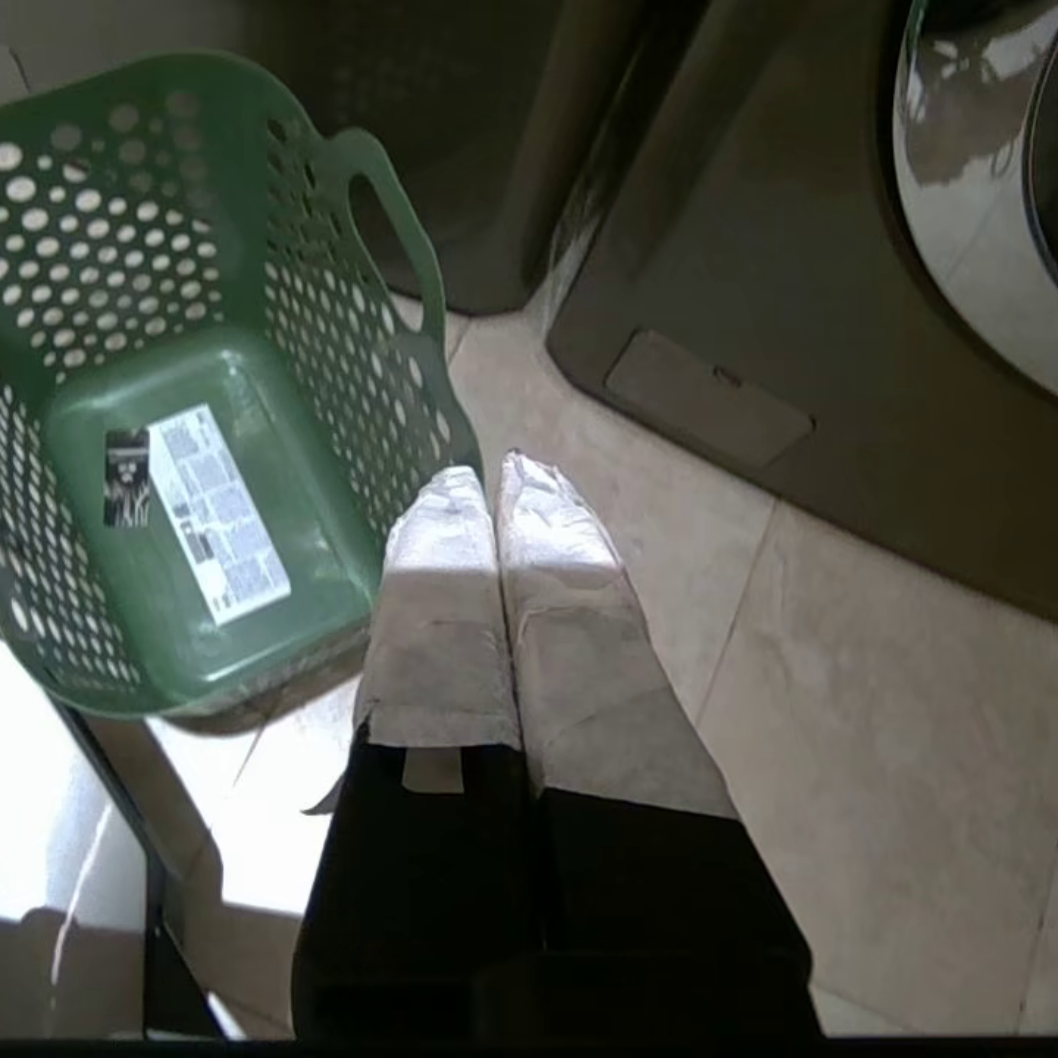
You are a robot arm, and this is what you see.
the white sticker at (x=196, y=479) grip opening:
2.9 inches
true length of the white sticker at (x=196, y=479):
7.8 inches
